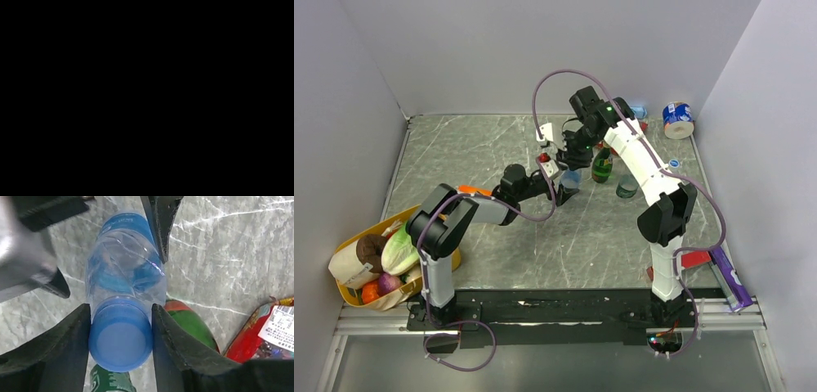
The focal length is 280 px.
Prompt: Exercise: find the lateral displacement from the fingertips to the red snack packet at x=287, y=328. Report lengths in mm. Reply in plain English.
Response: 213 millimeters right or so.

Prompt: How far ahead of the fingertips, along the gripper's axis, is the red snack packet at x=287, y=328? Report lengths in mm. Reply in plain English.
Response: 102 millimeters from the fingertips.

